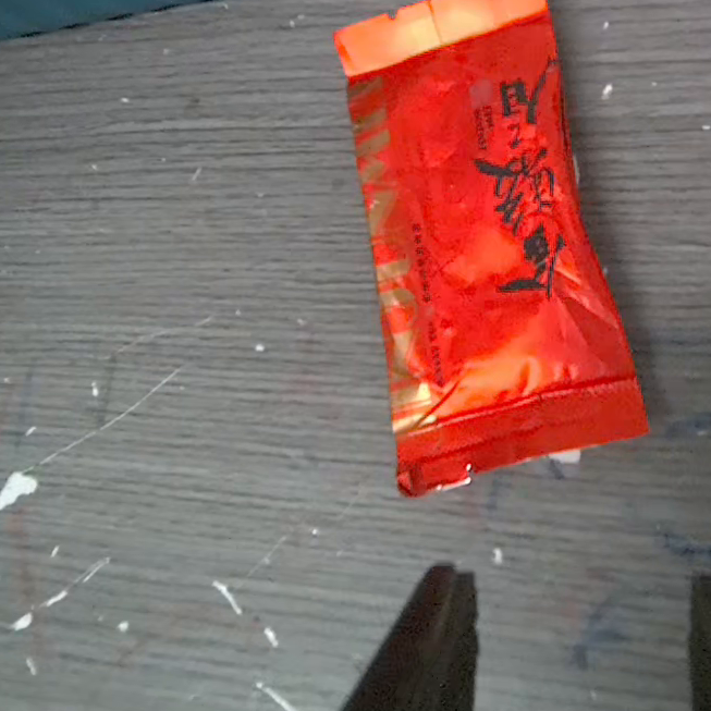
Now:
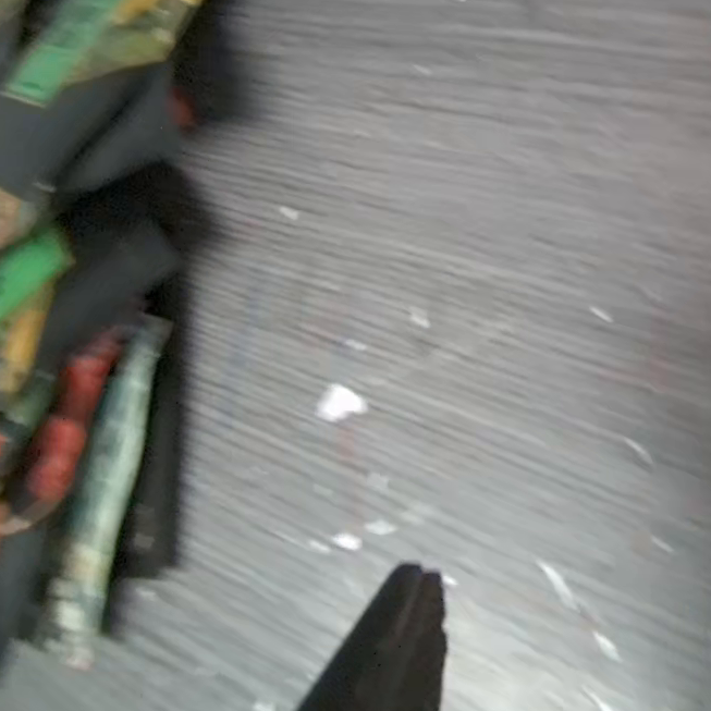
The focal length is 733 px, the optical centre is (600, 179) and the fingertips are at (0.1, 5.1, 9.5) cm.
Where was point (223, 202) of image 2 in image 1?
out of view
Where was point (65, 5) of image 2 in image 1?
out of view
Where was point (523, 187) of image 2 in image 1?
[187, 253]
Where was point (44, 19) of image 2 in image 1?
out of view
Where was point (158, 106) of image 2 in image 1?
out of view
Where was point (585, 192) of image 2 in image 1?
[242, 247]
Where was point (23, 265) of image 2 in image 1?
out of view
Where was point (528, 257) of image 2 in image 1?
[194, 312]
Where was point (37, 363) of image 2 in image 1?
out of view
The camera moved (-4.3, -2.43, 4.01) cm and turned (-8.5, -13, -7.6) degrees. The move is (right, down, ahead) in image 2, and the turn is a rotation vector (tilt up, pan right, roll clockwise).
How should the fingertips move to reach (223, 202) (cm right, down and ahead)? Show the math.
In image 1: out of view, so can't triangulate
Depth ≈ 20.0 cm
Right of the camera = (x - centre x) × depth / focal length = (223 - 600) × 20.0 / 733 = -10.3 cm
Down from the camera = (y - centre y) × depth / focal length = (202 - 179) × 20.0 / 733 = 0.6 cm
From the fingertips = (right, down, depth) - fingertips = (-10.3, 0.6, 20.0) - (0.1, 5.1, 9.5) = (-10.4, -4.5, 10.5) cm
Between the fingers? no
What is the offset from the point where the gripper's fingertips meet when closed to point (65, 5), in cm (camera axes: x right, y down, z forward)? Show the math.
In image 1: out of view, so can't triangulate
Depth ≈ 23.0 cm
Right of the camera ≈ -16.8 cm
Down from the camera ≈ -5.1 cm
From the fingertips = (right, down, depth) - fingertips = (-16.8, -5.1, 23.0) - (0.1, 5.1, 9.5) = (-16.9, -10.2, 13.5) cm
Between the fingers? no
